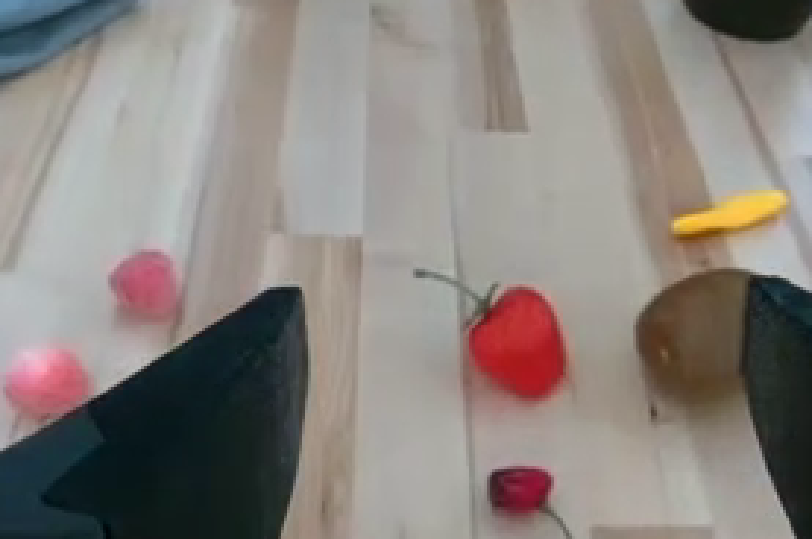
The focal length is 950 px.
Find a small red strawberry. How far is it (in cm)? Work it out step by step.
Location: (517, 344)
Edge pixels: (470, 341), (541, 294)
Size in the image = sqrt((541 - 470)^2 + (341 - 294)^2) = 85 px
Real size: about 3.5 cm
Depth = focal length * real size / size in the image = 950 * 3.5 / 85 = 39.1 cm
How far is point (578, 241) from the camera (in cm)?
46.5
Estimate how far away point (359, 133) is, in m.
0.514
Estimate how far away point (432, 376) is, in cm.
40.0
